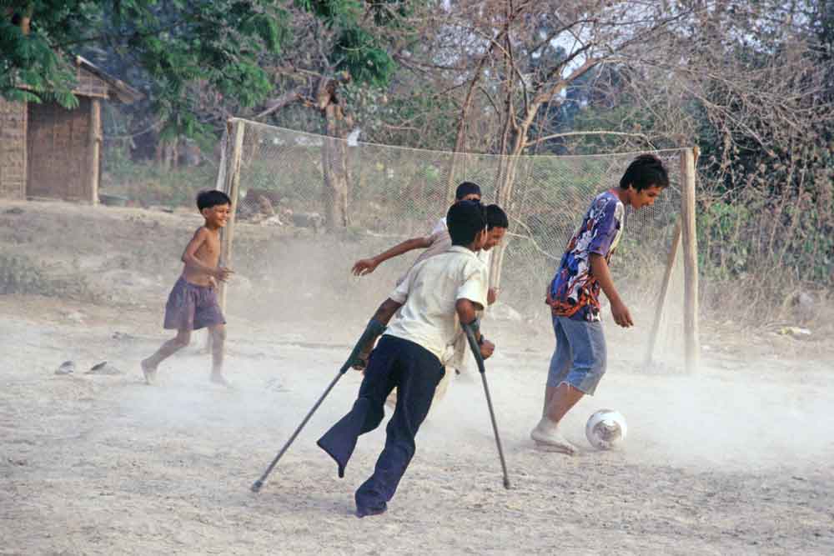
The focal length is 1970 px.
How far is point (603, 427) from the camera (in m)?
11.898
